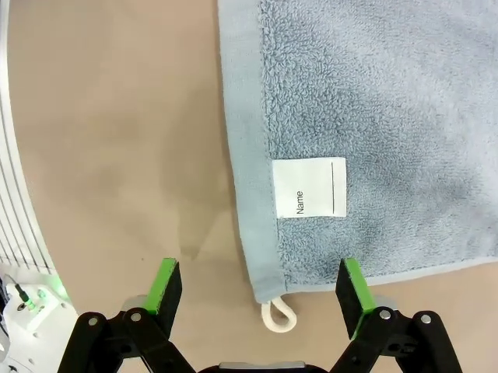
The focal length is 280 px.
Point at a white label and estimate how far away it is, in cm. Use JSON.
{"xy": [310, 186], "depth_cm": 13.4}
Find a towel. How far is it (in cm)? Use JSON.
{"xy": [379, 85], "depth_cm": 11.2}
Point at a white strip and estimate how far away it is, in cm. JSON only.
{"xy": [278, 328], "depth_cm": 17.0}
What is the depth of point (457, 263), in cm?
14.8
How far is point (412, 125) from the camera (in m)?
0.118
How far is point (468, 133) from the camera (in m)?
0.116
